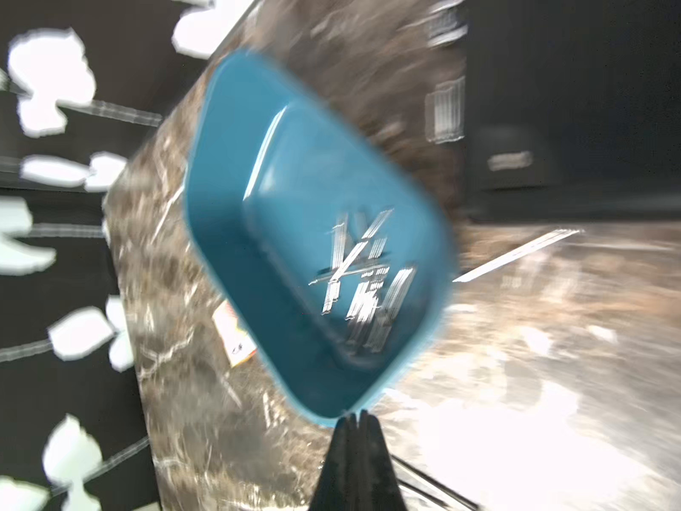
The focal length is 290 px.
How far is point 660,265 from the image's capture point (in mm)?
132

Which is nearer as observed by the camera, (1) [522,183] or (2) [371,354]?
(1) [522,183]

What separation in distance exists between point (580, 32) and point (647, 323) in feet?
0.432

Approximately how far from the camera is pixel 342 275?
9.69 inches

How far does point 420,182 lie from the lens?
0.666 ft

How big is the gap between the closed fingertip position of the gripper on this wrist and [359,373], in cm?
13.9

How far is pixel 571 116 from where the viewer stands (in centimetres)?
10.2

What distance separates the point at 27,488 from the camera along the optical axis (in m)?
0.502

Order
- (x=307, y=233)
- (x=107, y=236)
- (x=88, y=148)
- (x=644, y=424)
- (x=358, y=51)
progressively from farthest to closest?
(x=107, y=236)
(x=88, y=148)
(x=307, y=233)
(x=358, y=51)
(x=644, y=424)

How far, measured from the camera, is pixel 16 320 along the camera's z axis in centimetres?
53.4

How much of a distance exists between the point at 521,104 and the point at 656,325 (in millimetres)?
125

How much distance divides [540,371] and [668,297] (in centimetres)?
7.0

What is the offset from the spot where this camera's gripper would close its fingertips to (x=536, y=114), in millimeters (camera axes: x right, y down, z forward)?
(71, -104, 15)

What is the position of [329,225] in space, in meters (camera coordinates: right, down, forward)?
(-0.009, -0.024, 0.252)

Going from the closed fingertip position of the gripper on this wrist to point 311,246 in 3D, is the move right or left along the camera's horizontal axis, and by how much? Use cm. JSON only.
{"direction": "left", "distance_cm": 3.1}

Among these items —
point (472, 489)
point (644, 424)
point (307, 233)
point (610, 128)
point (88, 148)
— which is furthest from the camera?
point (88, 148)

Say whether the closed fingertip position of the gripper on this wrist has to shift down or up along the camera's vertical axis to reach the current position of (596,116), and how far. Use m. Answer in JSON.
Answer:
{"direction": "up", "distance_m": 0.099}

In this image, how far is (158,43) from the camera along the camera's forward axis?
351 millimetres

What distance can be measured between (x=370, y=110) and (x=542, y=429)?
0.234m

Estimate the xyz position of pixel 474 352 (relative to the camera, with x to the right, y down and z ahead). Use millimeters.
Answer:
(91, 62, 189)

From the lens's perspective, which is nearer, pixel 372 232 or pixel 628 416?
pixel 628 416

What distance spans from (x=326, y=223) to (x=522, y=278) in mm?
154

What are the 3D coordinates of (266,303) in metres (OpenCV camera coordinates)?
(-0.065, 0.040, 0.256)

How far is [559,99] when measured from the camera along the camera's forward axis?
104 millimetres

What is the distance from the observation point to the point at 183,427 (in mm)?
483

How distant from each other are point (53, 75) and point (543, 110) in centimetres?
51.7

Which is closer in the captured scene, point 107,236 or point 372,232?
point 372,232
